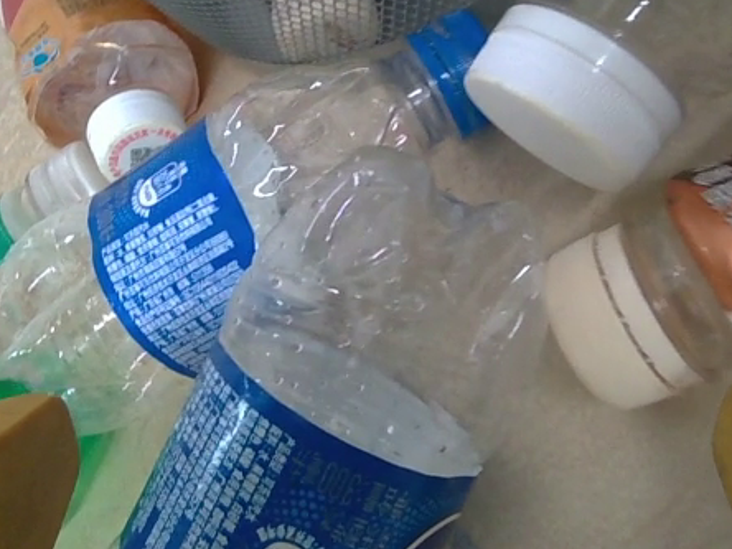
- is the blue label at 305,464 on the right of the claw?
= No.
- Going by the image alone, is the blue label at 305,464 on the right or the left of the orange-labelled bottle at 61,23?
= right
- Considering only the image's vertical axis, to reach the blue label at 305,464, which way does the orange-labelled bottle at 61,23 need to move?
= down
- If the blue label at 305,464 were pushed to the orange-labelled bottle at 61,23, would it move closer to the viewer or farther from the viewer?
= farther
